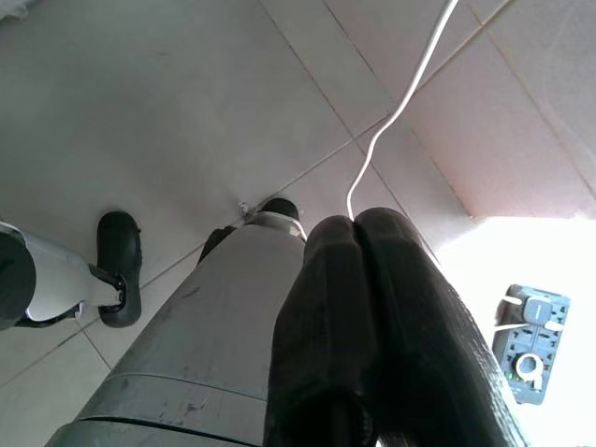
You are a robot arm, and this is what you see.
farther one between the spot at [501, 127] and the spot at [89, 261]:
spot at [89, 261]
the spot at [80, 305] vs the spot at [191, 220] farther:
spot at [191, 220]
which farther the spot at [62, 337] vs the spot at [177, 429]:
spot at [62, 337]
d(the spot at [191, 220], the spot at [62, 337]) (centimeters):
28.8
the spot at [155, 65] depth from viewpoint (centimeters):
61.9
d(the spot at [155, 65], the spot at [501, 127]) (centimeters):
52.9
